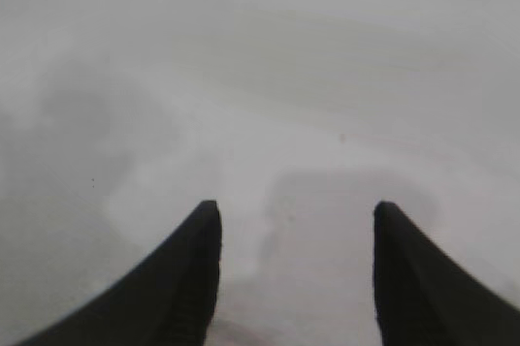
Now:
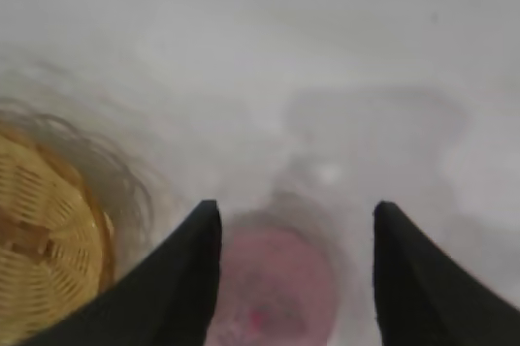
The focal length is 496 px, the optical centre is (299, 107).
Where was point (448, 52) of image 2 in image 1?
[365, 160]
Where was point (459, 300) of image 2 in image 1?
on the gripper
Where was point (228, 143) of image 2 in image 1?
hidden
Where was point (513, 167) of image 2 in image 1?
hidden
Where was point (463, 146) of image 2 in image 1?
hidden
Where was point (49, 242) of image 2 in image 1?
out of view
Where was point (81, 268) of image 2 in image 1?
out of view
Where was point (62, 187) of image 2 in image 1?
out of view
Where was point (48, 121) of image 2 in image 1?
out of view
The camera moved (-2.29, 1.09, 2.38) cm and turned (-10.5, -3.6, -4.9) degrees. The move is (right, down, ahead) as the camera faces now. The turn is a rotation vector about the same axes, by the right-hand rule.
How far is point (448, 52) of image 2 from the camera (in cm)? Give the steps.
Match in image 1: (365, 160)
Lens distortion: small
Corrected for the turn = (365, 160) rotated by (10.5, 3.6, 4.9) degrees = (396, 76)
Shift in x = 396 - 448 = -52 px
Pixels from centre = 396 - 299 = 97 px
Depth = (focal length × move right - pixels from centre × move ahead) / shift = (496 × (-2.29) - 97 × 2.38) / (-52) = (-1135.84 - 230.86) / (-52) = -1366.7 / (-52) = 26.3 cm
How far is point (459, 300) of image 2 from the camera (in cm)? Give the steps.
Match in image 1: it moves with the camera, so can't triangulate
Estimated depth ≈ 7.9 cm
